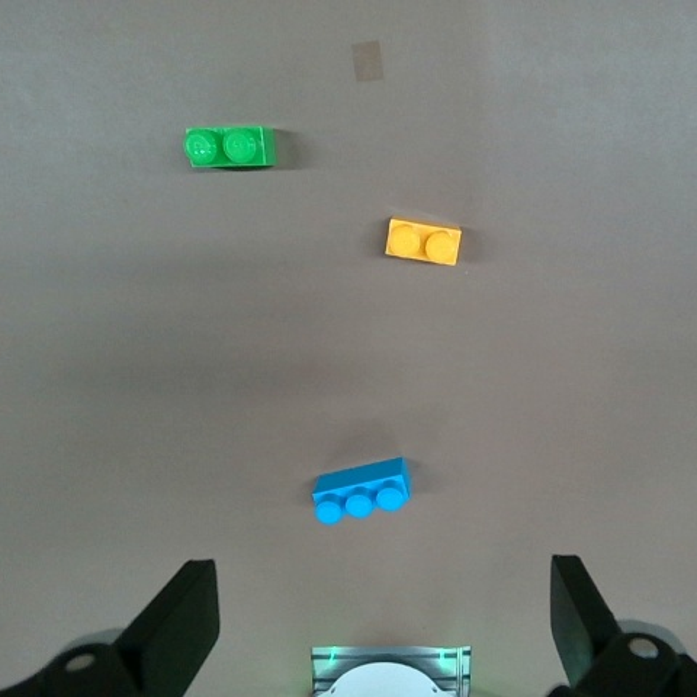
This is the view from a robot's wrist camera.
From the camera's view, which side of the green two-stud brick seen at x=212, y=145 should you push, left or right, to slide it toward the yellow block seen at x=433, y=243?
left
Interpolating halfway from the green two-stud brick seen at x=212, y=145 toward the yellow block seen at x=433, y=243, is the new point to the right or left of where you started?
right
